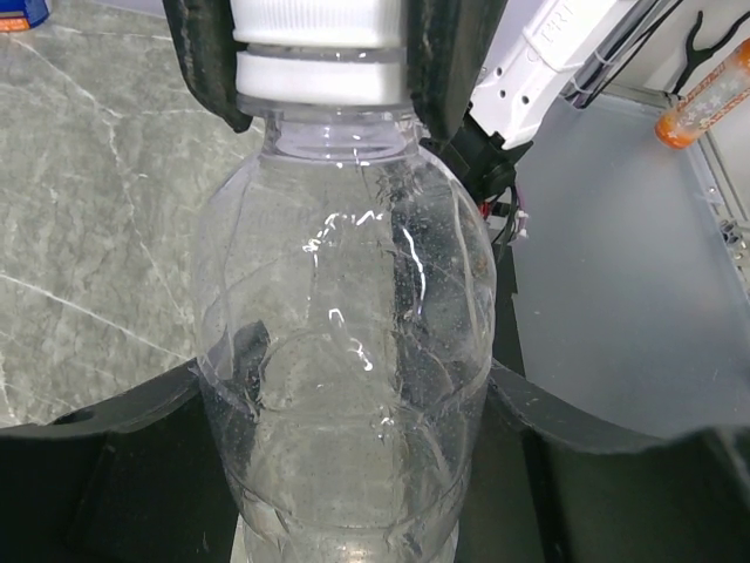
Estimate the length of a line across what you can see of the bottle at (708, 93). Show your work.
True size ≈ 6.0 cm
Opposite edges: (699, 83), (726, 113)
Size in the image = √((726 - 699)² + (113 - 83)²) = 40 px
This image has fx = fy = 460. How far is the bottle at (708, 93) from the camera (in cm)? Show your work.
Distance from the camera = focal length · true size / size in the image = 460 · 6.0 / 40 = 69.0 cm
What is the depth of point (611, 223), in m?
0.643
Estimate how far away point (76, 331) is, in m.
0.406
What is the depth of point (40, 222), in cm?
44.0
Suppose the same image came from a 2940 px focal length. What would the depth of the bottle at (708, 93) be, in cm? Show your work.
Distance from the camera = focal length · true size / size in the image = 2940 · 6.0 / 40 = 441.0 cm
